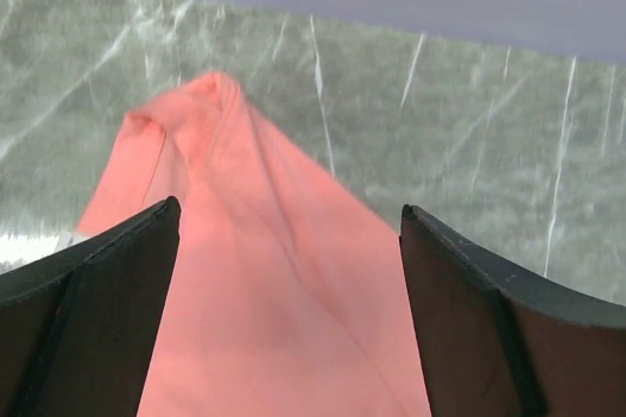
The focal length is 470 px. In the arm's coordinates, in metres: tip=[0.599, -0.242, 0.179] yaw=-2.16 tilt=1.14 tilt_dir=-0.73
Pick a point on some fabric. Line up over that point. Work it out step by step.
Fabric: pixel (286, 342)
Spot straight below the gripper: (223, 240)
Error right in the image ≈ 0.044 m
Error up in the image ≈ -0.062 m
Image right, in the arm's axes = (cos(yaw), sin(yaw)) = (cos(-2.16), sin(-2.16)) = (-0.556, -0.831)
Image up, in the arm's axes = (-sin(yaw), cos(yaw)) = (0.831, -0.556)
Move = error right · image right + error up · image up = 0.044 · (-0.556, -0.831) + (-0.062) · (0.831, -0.556) = (-0.076, -0.002) m
Goal = tip + move = (0.599, -0.242) + (-0.076, -0.002) = (0.523, -0.244) m
Distance to move = √((-0.076)² + (-0.002)²) = 0.076 m
Lined up before the move (within 0.02 m)? 0.076 ≥ 0.02, so no
